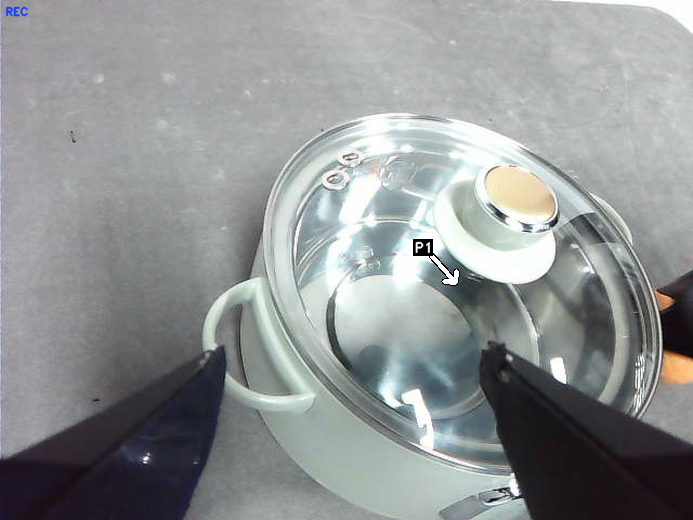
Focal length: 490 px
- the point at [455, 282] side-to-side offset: Right 0.08 meters.
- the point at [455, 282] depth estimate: 0.40 meters.
